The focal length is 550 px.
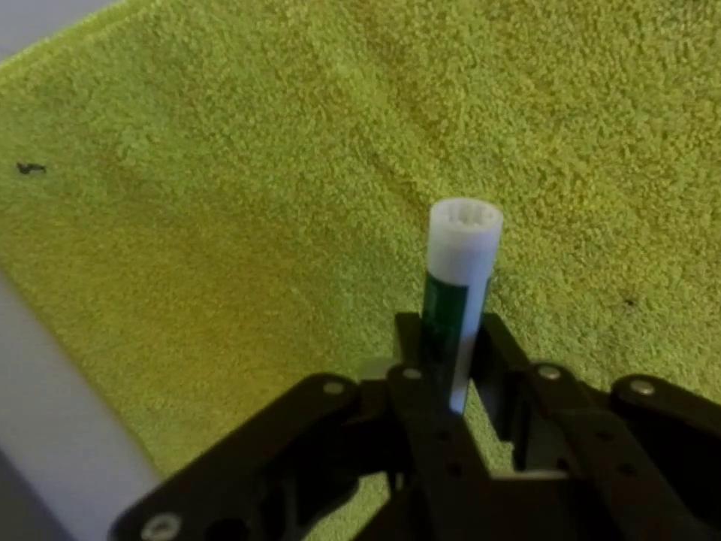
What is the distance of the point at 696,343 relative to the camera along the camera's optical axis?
0.20 m

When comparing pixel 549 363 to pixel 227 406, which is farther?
pixel 227 406

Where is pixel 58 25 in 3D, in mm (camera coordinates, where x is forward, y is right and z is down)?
(187, -103, -84)

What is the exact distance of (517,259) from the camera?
197mm

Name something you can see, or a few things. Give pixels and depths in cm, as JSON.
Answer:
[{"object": "marker", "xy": [464, 248], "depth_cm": 14.2}]

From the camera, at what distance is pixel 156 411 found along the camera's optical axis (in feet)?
0.84

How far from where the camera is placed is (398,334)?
154mm

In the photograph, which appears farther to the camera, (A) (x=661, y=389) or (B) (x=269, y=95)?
(B) (x=269, y=95)

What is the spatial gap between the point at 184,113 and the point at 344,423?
13.0cm

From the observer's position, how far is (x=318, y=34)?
6.81 inches

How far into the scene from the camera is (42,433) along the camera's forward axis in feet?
0.92

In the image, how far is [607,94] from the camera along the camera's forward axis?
169 mm

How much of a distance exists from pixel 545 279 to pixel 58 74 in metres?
0.19

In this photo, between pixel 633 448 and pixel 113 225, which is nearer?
pixel 633 448

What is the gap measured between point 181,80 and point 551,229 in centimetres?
13.6

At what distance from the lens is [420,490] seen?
0.08m

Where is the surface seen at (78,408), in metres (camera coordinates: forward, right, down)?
(0.267, -0.138, 0.068)

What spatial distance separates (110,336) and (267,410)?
159mm
